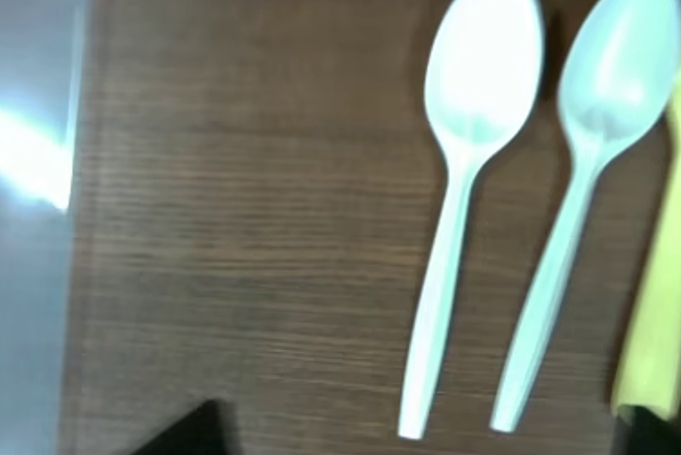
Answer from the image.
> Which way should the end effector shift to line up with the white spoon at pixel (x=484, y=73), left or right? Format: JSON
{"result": "right"}
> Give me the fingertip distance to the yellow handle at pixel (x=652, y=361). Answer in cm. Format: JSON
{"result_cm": 14.0}
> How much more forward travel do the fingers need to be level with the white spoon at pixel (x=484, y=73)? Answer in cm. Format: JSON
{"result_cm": 12.3}
